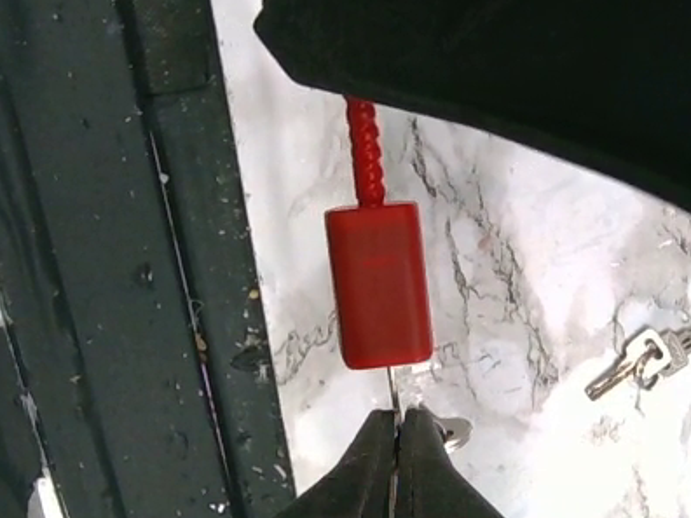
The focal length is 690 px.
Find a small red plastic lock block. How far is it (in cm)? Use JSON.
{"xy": [377, 257], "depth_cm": 12.7}
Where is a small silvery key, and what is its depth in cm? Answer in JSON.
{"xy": [656, 353], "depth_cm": 30.8}
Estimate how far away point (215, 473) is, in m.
0.27
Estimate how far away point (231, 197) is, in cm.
25.5
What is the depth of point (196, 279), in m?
0.26
